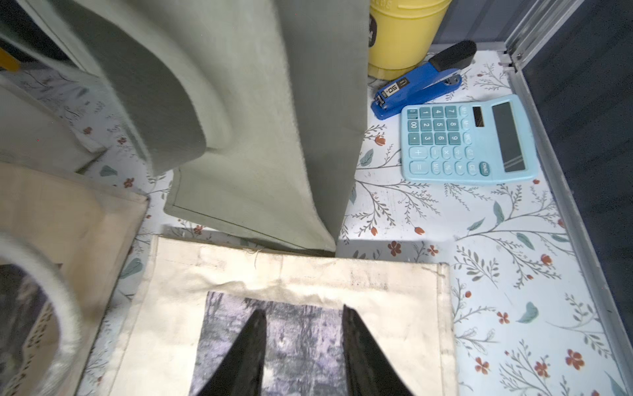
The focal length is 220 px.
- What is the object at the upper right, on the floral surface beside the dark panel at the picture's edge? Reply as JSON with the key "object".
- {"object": "light blue calculator"}
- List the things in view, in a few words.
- Calculator, stapler, yellow container, fabric items, floral surface, gripper fingers
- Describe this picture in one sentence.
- A gripper's dark fingers reach over a cream cloth item with a dark panel, on a white floral surface that also holds a grey-green fabric item, a yellow container, a blue stapler and a light blue calculator.
- Before grasping the calculator at pixel <468, 141>, what lateral and vertical alignment move is needed, in centimetres?
- Right by 22.3 cm, then up by 1.2 cm.
- Going 50 cm along the direction the fingers point: short of the calculator at pixel <468, 141> still? True or false?
- False.
